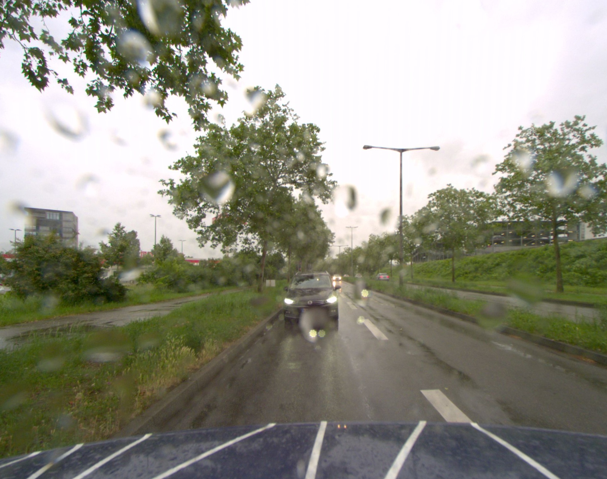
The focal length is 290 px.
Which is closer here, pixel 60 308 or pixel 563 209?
pixel 60 308

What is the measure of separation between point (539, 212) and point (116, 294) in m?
24.9

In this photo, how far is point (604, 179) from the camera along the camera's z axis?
46.8 feet

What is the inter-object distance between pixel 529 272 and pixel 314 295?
41.3 m

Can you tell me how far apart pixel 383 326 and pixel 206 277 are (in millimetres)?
21797

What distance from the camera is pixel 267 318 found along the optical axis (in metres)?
9.89

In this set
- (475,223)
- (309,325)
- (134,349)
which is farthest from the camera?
(475,223)

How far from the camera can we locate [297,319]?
342 inches

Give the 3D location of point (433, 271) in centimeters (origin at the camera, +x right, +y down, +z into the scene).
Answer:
(3420, 837, 7381)

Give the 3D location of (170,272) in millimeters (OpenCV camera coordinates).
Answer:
(-9873, 2546, 22607)

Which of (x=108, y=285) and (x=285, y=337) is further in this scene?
(x=108, y=285)

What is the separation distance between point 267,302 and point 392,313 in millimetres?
5122

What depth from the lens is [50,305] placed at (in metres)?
12.7

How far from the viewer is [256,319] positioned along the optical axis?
387 inches

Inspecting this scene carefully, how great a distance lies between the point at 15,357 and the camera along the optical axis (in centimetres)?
479

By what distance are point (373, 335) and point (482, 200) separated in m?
29.5

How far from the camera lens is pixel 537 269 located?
3620cm

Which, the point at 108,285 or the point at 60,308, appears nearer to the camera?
the point at 60,308

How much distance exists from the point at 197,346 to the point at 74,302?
39.4 feet

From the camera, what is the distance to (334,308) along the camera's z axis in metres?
9.08

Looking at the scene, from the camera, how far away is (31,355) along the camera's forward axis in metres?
4.89

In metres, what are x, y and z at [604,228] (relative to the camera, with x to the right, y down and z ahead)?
(15.64, -0.57, 14.23)

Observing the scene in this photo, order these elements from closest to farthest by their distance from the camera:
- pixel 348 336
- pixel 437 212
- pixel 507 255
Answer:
pixel 348 336
pixel 437 212
pixel 507 255
